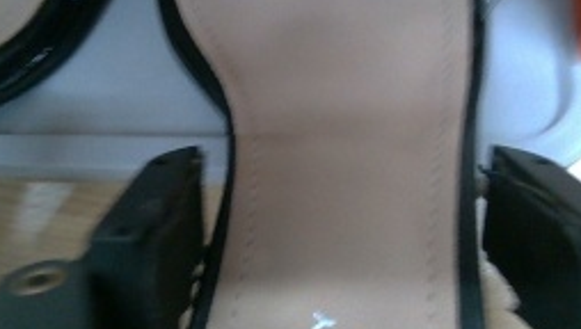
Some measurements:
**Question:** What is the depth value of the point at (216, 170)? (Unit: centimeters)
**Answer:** 12.8 cm

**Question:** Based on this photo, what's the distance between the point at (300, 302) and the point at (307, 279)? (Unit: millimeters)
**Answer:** 4 mm

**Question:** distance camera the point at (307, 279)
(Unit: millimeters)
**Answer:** 94 mm

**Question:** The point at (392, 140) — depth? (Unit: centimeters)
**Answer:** 10.6 cm

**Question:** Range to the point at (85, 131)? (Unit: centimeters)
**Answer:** 13.8 cm

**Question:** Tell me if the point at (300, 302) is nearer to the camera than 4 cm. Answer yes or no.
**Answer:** no

